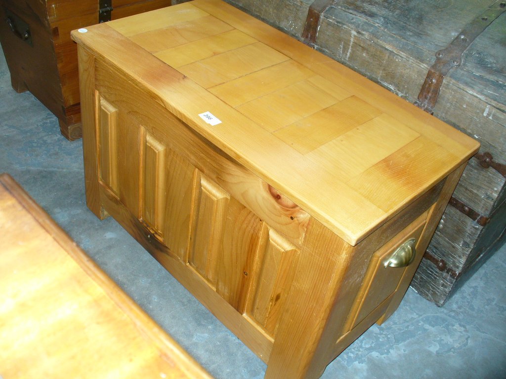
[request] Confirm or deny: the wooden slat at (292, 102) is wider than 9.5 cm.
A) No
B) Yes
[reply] A
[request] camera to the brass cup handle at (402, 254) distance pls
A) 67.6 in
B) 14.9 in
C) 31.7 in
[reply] A
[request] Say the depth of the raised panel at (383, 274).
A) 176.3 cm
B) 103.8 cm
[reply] A
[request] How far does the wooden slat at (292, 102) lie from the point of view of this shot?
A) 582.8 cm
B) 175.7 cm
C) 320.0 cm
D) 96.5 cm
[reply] B
